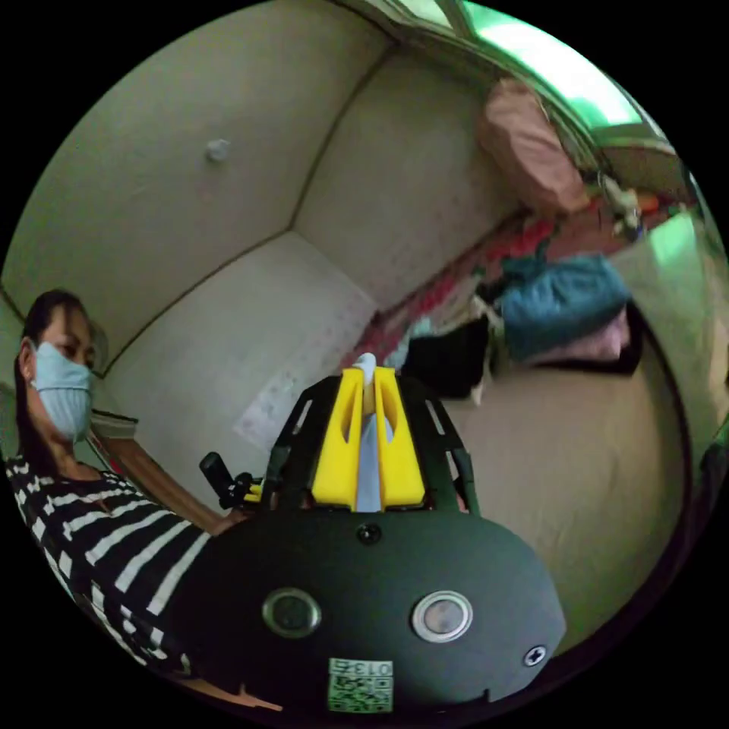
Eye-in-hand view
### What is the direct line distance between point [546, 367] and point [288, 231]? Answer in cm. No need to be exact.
approximately 332cm

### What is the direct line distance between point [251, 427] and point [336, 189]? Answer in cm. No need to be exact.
approximately 271cm

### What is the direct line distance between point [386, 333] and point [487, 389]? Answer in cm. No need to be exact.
approximately 172cm

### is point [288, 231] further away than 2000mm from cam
yes

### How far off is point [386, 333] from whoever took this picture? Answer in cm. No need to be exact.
approximately 219cm

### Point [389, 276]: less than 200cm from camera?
no

